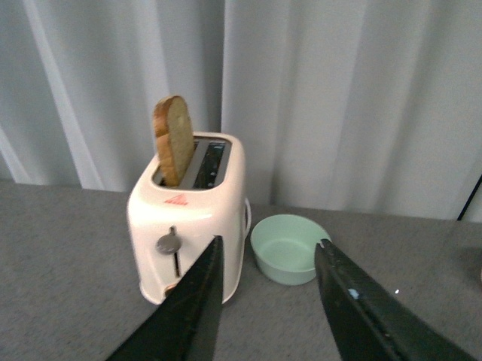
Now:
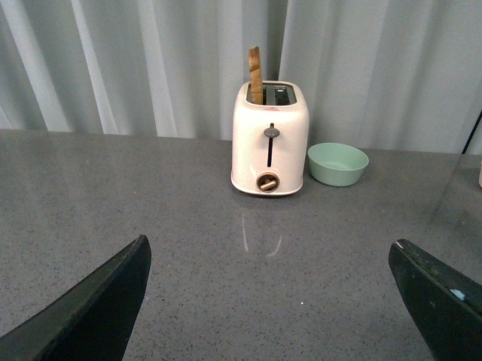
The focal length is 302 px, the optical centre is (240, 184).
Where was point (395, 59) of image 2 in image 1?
[373, 107]
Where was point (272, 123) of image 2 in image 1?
[173, 227]
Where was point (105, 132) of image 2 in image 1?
[16, 181]
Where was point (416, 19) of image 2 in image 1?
[400, 58]
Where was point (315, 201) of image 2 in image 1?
[253, 315]
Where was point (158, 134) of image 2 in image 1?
[82, 185]
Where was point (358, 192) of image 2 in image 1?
[316, 294]
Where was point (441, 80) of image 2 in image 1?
[433, 135]
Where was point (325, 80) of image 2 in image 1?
[284, 129]
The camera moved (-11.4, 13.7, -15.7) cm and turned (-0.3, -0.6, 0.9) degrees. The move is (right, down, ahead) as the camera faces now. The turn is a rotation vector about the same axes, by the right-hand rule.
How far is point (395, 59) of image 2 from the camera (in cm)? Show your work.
In image 1: (373, 107)
Lens distortion: small
Corrected for the turn = (373, 107) rotated by (0.3, 0.6, -0.9) degrees = (376, 103)
Shift in y = 103 − 59 = 44 px
Pixels from centre = 103 − 184 = -81 px
Depth = (focal length × move down − pixels from centre × move ahead) / shift = (302 × 13.7 − (-81) × (-15.7)) / 44 = (4137.4 − 1271.7) / 44 = 2865.7 / 44 = 65.1 cm
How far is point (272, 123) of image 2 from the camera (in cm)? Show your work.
In image 1: (173, 227)
Lens distortion: small
Corrected for the turn = (173, 227) rotated by (0.3, 0.6, -0.9) degrees = (177, 226)
Shift in y = 226 − 123 = 103 px
Pixels from centre = 226 − 184 = 42 px
Depth = (focal length × move down − pixels from centre × move ahead) / shift = (302 × 13.7 − 42 × (-15.7)) / 103 = (4137.4 − (-659.4)) / 103 = 4796.8 / 103 = 46.6 cm
